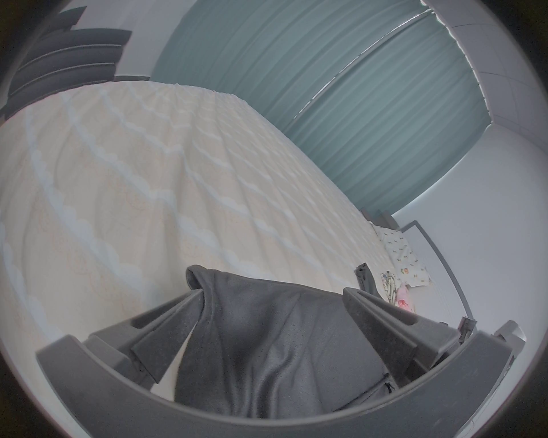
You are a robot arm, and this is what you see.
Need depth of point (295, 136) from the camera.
About 1298 mm.
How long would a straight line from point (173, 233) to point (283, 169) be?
About 402 mm.
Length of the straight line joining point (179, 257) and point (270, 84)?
About 1556 mm.
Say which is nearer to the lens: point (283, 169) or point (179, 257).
Point (179, 257).
